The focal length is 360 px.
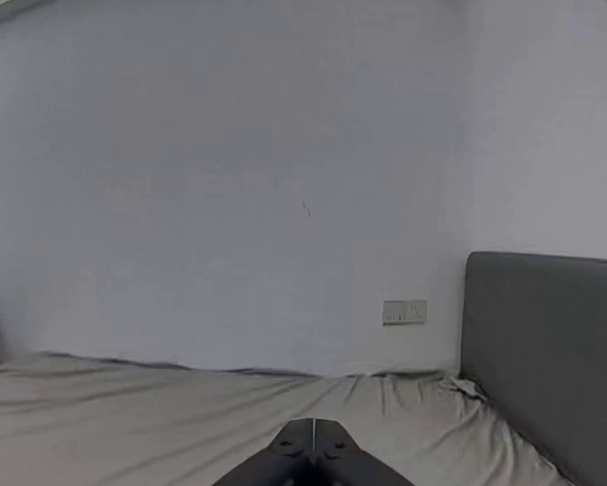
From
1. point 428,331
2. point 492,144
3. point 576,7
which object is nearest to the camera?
point 576,7

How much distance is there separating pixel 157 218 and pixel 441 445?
128.4 cm

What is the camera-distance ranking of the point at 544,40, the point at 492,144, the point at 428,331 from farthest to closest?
1. the point at 428,331
2. the point at 492,144
3. the point at 544,40

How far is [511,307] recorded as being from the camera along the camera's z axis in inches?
37.76

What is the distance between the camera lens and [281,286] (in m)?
1.377

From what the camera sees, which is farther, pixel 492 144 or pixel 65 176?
pixel 65 176

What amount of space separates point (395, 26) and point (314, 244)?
1.014 metres

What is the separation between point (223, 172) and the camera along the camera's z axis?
1.379 metres

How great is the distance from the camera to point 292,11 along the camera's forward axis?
137.0 centimetres

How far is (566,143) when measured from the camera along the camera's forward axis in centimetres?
78.8

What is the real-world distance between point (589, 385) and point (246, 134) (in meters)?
1.370

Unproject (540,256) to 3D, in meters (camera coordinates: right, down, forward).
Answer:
(0.643, 0.025, 0.841)

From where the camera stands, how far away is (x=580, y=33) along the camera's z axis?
0.656 m

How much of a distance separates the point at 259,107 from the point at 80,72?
92.6 cm

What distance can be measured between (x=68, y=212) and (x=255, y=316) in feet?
3.162

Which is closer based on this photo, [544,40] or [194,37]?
[544,40]

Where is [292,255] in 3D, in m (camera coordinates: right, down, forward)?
(-0.041, 0.047, 1.376)

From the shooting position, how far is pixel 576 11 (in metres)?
0.650

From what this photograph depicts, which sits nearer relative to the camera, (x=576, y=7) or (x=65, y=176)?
(x=576, y=7)

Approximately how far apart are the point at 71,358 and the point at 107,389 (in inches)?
17.63

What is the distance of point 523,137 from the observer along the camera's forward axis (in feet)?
3.314

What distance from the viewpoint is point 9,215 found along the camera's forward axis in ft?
4.584

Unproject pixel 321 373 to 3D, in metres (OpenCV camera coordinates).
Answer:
(0.070, 0.519, 1.376)
